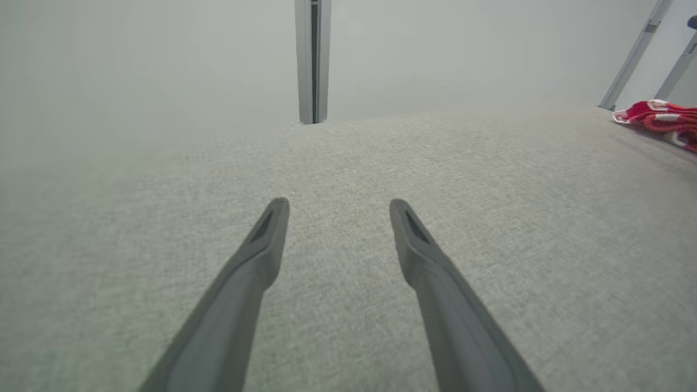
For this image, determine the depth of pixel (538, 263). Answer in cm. About 14.0 centimeters.
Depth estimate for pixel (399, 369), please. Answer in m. About 0.098 meters.
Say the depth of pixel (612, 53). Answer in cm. About 84.7 centimeters.
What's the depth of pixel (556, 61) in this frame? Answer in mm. About 769 millimeters.
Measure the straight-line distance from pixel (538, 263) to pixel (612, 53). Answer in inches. About 46.2 inches.
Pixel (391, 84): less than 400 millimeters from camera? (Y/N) N.
